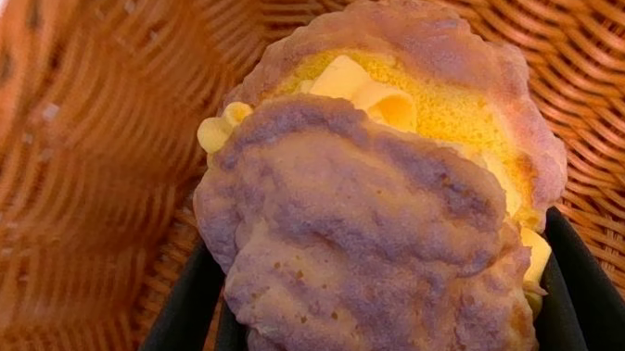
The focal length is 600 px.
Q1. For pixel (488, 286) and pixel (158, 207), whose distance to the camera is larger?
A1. Pixel (158, 207)

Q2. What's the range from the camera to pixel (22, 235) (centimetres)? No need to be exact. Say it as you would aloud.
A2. Thirteen centimetres

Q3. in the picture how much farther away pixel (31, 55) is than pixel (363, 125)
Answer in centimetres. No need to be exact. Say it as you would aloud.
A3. Three centimetres

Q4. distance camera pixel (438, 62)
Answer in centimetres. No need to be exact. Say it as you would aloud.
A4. Eleven centimetres

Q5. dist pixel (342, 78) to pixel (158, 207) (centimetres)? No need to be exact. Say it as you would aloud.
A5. Ten centimetres

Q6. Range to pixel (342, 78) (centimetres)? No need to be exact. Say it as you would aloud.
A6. Ten centimetres

